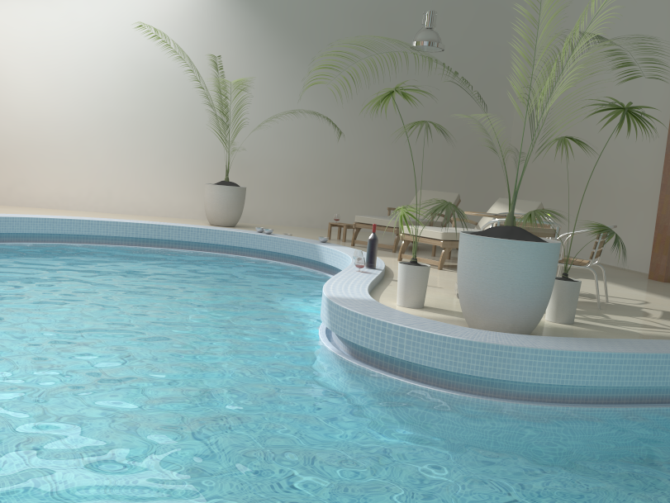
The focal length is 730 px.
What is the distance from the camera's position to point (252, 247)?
991 centimetres

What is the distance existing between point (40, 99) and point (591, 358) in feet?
33.2

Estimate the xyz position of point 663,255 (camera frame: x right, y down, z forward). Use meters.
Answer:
(4.15, 0.05, 9.19)

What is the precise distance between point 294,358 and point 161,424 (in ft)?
4.92

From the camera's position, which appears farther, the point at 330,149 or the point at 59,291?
the point at 330,149

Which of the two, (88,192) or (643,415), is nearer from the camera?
(643,415)

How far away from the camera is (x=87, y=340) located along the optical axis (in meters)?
4.72

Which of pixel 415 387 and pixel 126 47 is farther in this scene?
pixel 126 47

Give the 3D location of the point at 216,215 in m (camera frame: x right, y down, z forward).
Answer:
(-1.84, -0.55, 11.43)

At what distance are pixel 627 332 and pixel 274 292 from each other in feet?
11.0

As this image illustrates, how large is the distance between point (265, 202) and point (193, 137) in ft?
5.36

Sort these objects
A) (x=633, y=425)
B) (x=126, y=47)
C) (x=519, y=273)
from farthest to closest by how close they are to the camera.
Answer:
1. (x=126, y=47)
2. (x=519, y=273)
3. (x=633, y=425)

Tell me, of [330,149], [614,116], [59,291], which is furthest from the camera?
[330,149]

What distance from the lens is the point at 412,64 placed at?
43.1 ft

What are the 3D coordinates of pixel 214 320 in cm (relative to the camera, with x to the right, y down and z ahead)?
(-93, 54, 568)

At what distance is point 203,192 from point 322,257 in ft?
13.7

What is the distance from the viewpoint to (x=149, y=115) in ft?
39.7

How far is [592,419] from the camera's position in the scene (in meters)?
4.00

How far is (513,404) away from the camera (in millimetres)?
4153

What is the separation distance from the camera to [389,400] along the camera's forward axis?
4.02 meters

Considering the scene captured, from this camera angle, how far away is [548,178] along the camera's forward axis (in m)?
12.4

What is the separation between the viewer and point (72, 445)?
3.01 meters

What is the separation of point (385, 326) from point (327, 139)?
8757 mm
